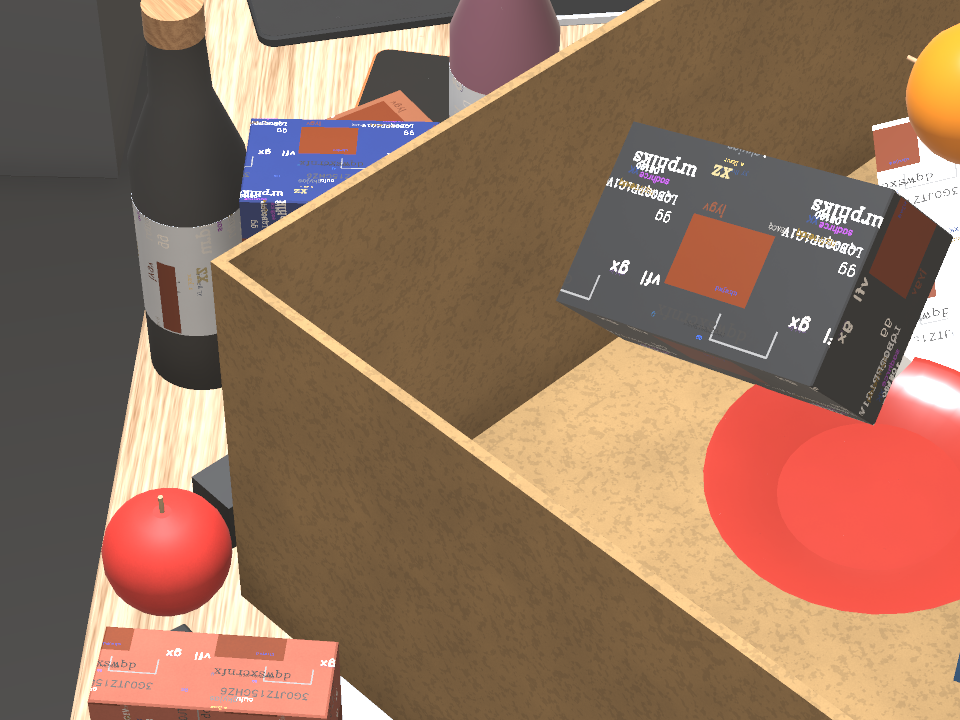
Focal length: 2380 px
1. Guess how far the box located at column 757, row 268 is from the lens. Report lengths in mm. Digits only.
1069
2. Give me the range from the camera to the plate located at column 845, row 494. Report lengths in mm. Digits only.
1089
3. How far off is the bottle located at column 183, row 193 from the plate located at column 845, row 494 (mm)? Digits only.
358
4. At what distance from the camera does the bottle located at column 183, row 193 appear (mm)? Digits only.
1181
5. Is the spot at pixel column 649, row 188 farther from the camera than the spot at pixel column 316, row 675, or is it the other way around?
spot at pixel column 649, row 188
